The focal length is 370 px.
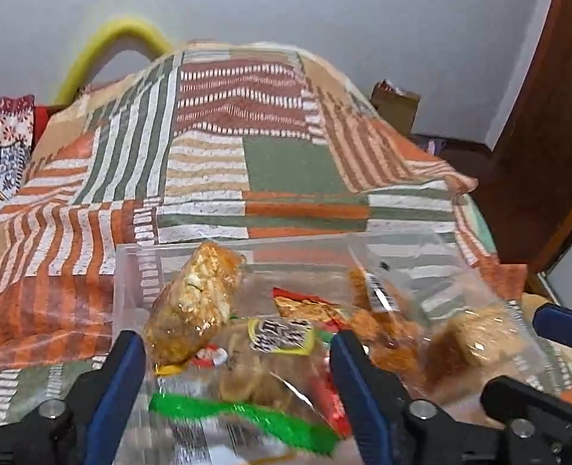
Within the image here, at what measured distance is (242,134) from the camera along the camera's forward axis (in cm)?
42.4

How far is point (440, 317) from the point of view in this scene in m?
0.321

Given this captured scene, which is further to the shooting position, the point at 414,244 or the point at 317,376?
the point at 414,244

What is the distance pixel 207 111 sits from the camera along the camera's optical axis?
43.7 centimetres

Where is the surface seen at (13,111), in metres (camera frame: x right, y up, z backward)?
(-0.614, 0.289, -0.632)

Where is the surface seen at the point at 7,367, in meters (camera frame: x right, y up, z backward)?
(-0.188, -0.092, -0.182)

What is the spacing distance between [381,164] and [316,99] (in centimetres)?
13.6

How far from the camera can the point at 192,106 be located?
44.9cm

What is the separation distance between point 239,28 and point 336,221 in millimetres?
1228

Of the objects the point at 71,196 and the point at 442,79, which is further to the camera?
the point at 442,79

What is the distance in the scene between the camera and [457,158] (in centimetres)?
200.1

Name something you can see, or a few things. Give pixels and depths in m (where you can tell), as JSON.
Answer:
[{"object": "yellow-orange puffed snack bag", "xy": [194, 301], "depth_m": 0.175}, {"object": "clear plastic bin", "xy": [132, 277]}]

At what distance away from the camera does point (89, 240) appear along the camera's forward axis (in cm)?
28.7

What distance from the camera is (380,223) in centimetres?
34.8

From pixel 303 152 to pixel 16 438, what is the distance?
405mm

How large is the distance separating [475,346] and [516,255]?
1618mm

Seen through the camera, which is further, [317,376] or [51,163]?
[51,163]

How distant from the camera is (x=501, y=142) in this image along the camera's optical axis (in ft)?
6.493
